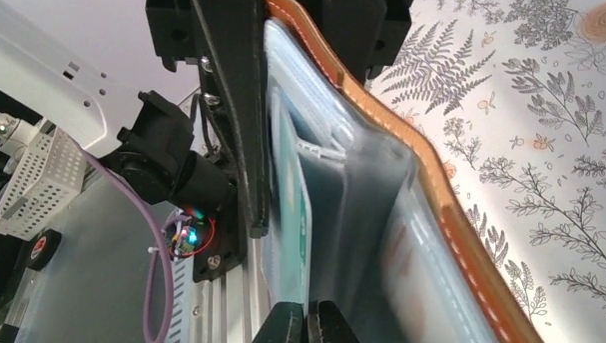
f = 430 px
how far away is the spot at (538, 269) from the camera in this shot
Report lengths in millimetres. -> 255
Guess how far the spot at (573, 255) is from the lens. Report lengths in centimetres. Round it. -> 25
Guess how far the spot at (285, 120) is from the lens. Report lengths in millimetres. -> 102
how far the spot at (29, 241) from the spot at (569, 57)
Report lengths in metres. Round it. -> 1.01
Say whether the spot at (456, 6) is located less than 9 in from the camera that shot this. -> no
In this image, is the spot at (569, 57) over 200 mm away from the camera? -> yes
